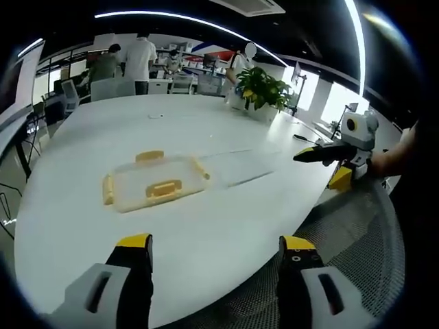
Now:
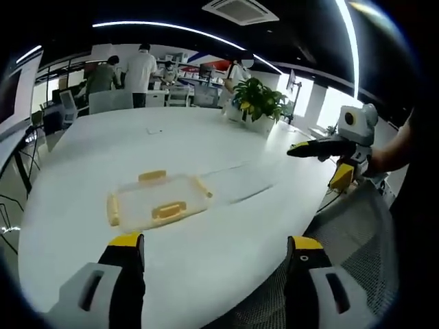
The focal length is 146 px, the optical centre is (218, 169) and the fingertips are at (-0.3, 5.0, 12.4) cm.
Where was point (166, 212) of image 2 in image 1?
[160, 190]
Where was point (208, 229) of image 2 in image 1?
[204, 211]
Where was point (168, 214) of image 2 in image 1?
[162, 192]
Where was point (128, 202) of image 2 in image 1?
[123, 182]
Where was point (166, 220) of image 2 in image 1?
[160, 199]
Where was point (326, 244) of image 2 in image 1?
[324, 237]
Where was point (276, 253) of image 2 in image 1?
[272, 243]
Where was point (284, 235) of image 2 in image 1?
[281, 224]
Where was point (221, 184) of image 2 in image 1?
[220, 167]
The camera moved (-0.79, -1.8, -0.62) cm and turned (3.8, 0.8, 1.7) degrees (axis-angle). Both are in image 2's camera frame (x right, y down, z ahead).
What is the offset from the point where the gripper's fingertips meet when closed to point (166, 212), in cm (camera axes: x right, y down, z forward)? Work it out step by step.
Match in image 1: (160, 190)
Lens distortion: too large to triangulate
Estimated depth ≈ 20.9 cm
Right of the camera ≈ -8.0 cm
Down from the camera ≈ 6.7 cm
Offset = (right, down, depth) - fingertips = (-8.0, 6.7, 20.9) - (-0.3, 5.0, 12.4) = (-7.7, 1.7, 8.5) cm
Would the fingertips close on that exact spot? no
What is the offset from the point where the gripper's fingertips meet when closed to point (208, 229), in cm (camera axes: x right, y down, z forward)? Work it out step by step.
Match in image 1: (204, 211)
Lens distortion: small
Corrected for the turn = (204, 211) rotated by (-3.8, -0.8, -1.7) degrees = (203, 222)
Disparity in y = 222 - 229 = -7 px, too small to triangulate
Estimated depth ≈ 22.9 cm
Right of the camera ≈ -1.6 cm
Down from the camera ≈ 10.2 cm
Offset = (right, down, depth) - fingertips = (-1.6, 10.2, 22.9) - (-0.3, 5.0, 12.4) = (-1.3, 5.2, 10.5) cm
Would the fingertips close on that exact spot? no
